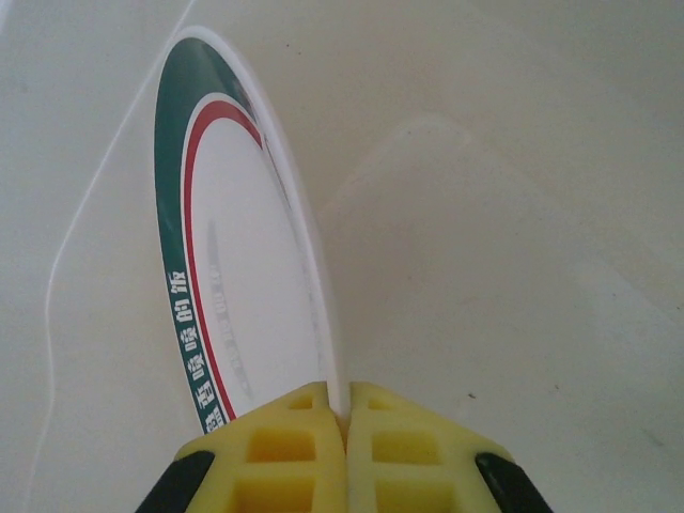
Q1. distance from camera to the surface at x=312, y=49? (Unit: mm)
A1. 309

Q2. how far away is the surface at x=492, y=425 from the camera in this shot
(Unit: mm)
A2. 173

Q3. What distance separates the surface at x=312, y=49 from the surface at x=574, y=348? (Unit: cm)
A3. 26.5

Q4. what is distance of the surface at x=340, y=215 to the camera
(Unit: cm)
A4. 26.2

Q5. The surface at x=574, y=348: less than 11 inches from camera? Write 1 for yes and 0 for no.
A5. 1

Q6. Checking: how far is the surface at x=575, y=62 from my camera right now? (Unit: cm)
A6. 18.8

